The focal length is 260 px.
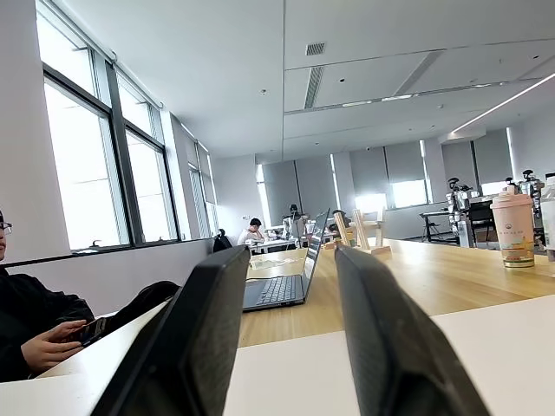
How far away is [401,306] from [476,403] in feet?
0.071

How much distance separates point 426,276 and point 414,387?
69.6 centimetres

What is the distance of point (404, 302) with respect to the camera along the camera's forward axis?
2.49 inches

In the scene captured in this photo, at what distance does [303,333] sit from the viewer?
429 millimetres

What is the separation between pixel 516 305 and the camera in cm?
39.2

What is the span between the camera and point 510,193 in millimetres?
611

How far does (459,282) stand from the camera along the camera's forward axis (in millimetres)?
574

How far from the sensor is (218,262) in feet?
0.247

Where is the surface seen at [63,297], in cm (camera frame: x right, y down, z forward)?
(-76.1, 24.7, 90.7)

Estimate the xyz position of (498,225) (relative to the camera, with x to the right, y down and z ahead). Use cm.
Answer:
(51.5, -0.1, 63.1)

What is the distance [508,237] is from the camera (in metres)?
0.610

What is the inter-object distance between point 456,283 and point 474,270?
126mm

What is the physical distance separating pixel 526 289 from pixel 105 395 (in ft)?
2.097

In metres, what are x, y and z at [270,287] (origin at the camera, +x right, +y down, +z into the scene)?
(-0.035, 0.171, 0.731)

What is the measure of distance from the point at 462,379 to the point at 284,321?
0.472m

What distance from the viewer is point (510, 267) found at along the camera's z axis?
0.622 metres

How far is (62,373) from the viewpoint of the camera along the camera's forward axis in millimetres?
407
